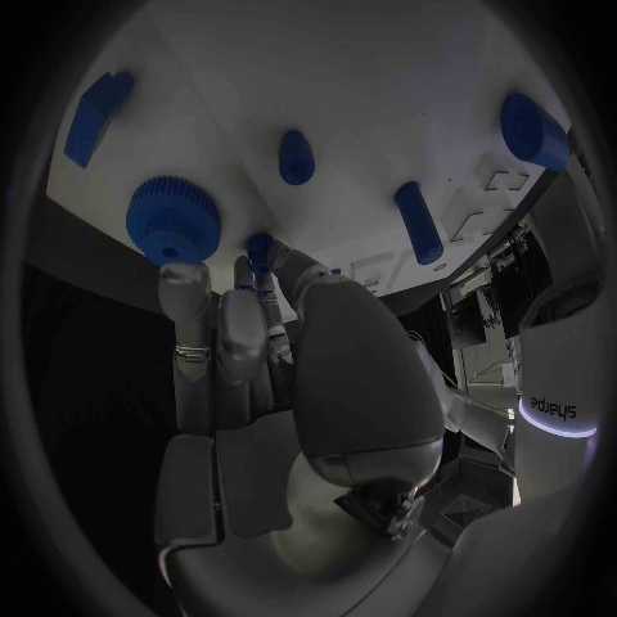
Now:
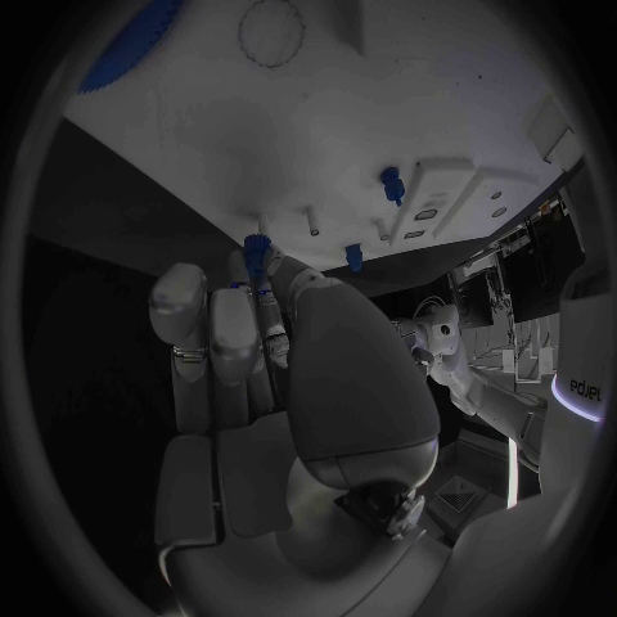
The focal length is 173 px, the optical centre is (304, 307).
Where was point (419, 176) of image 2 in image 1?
[353, 271]
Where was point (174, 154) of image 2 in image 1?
[213, 279]
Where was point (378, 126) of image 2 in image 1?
[318, 258]
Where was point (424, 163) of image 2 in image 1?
[355, 263]
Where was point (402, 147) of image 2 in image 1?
[337, 260]
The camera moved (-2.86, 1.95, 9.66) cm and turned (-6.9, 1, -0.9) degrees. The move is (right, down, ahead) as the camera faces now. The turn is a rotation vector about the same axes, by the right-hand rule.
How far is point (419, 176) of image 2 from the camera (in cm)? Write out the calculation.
Same point in image 1: (353, 271)
Lens distortion: too large to triangulate
Estimated depth ≈ 9.6 cm
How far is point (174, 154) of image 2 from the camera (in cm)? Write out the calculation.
Same point in image 1: (213, 279)
Lens distortion: too large to triangulate
Estimated depth ≈ 6.1 cm
